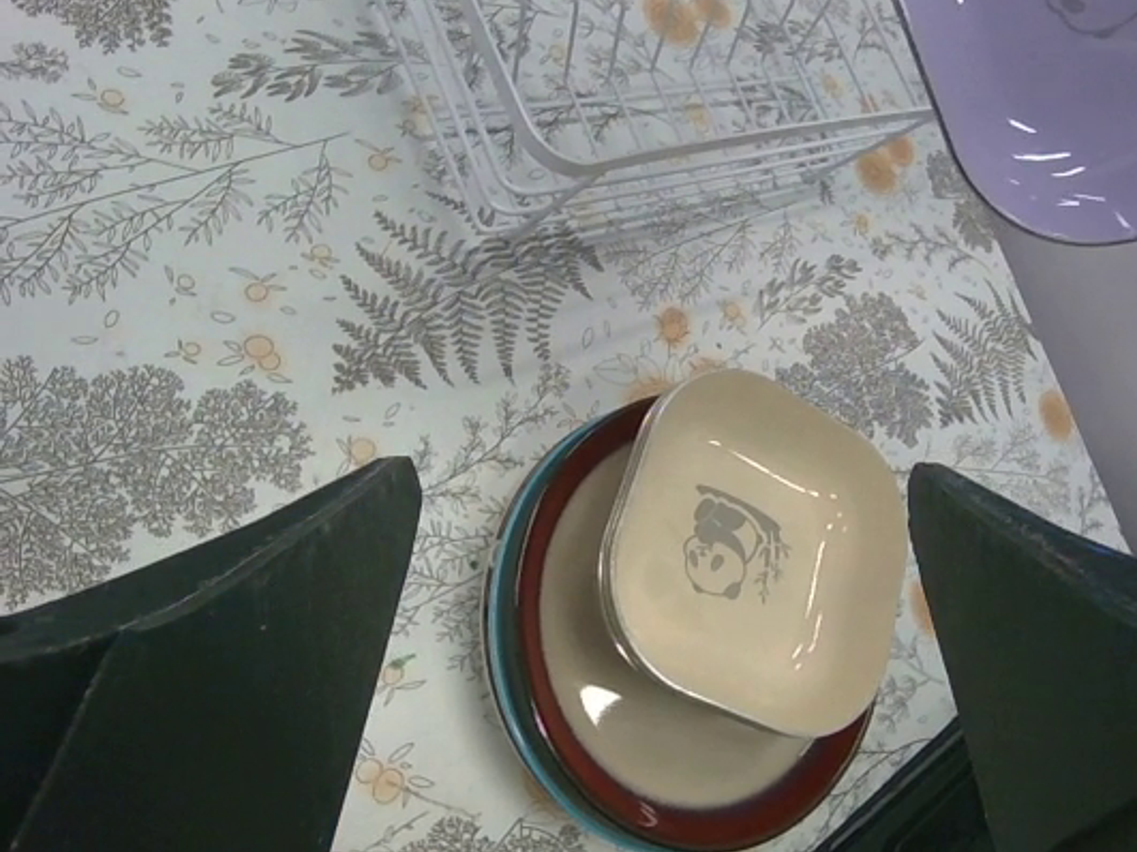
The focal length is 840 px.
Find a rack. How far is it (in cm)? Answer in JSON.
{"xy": [622, 39], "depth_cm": 50.5}
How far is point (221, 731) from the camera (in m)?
0.085
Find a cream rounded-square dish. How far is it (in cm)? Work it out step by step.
Position in the image: (754, 555)
Endpoints: (709, 703), (813, 406)
Apparent size = √((813 − 709)² + (703 − 406)²) = 315 px
Real size ≈ 14.2 cm
Distance = focal length × real size ÷ apparent size = 840 × 14.2 ÷ 315 = 37.9 cm
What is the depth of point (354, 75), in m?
0.403
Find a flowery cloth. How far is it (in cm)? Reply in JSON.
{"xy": [230, 221], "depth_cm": 35.4}
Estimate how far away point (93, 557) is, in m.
0.298
